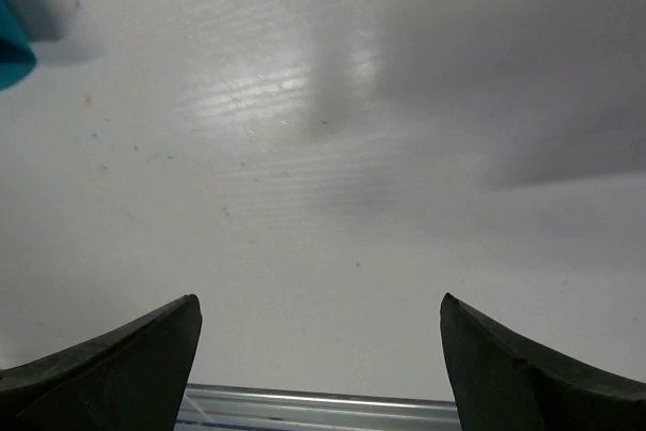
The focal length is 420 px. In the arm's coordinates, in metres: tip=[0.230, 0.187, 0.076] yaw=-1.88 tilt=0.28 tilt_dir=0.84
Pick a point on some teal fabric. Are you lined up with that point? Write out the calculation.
Teal fabric: pixel (10, 61)
Where the gripper would land: (358, 202)
Gap right in the image ≈ -0.134 m
Gap up in the image ≈ 0.060 m
Image right, in the arm's axes = (cos(yaw), sin(yaw)) = (cos(-1.88), sin(-1.88)) = (-0.304, -0.953)
Image up, in the arm's axes = (-sin(yaw), cos(yaw)) = (0.953, -0.304)
Move = gap right * image right + gap up * image up = -0.134 * (-0.304, -0.953) + 0.060 * (0.953, -0.304) = (0.098, 0.109) m
Goal = tip + move = (0.230, 0.187) + (0.098, 0.109) = (0.328, 0.296) m
Distance to move = sqrt(0.098^2 + 0.109^2) = 0.147 m
Lined up (within 0.02 m)? 0.147 >= 0.02, so no
